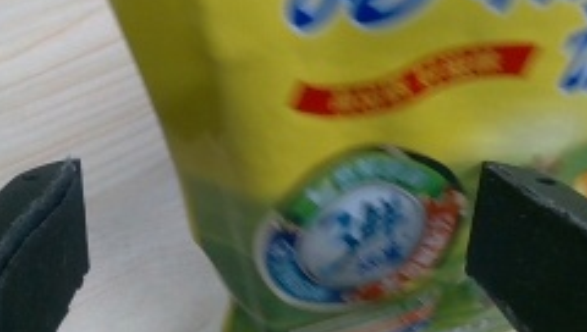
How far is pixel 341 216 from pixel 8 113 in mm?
150

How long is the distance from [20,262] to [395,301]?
90 mm

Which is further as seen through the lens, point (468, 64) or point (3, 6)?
point (3, 6)

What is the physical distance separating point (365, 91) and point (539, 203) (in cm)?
3.4

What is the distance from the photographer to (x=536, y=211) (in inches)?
3.36

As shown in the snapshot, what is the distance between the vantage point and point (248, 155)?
9.7 centimetres

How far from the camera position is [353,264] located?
0.12m

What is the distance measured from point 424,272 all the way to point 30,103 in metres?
0.16

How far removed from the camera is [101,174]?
0.19 metres

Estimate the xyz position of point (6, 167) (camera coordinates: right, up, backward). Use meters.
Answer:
(-0.104, 0.000, -0.182)

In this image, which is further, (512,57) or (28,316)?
(512,57)

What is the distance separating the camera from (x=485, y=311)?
0.452ft

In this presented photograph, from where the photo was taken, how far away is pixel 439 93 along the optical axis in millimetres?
106

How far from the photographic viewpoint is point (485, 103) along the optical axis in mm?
111

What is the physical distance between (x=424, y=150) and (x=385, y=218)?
1.6 cm

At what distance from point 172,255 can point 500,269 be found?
11.7 cm

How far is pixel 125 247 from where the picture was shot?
0.18 metres

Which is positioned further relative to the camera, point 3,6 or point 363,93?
point 3,6

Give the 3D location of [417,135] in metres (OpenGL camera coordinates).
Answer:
(0.024, 0.006, -0.108)

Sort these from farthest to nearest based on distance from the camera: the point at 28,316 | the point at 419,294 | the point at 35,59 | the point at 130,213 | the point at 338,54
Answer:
1. the point at 35,59
2. the point at 130,213
3. the point at 419,294
4. the point at 338,54
5. the point at 28,316

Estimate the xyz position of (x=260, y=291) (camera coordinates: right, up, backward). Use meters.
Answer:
(-0.008, -0.028, -0.118)

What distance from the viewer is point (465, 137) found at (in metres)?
0.10

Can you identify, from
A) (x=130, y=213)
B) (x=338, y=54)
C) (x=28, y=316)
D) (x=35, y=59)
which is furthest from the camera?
(x=35, y=59)
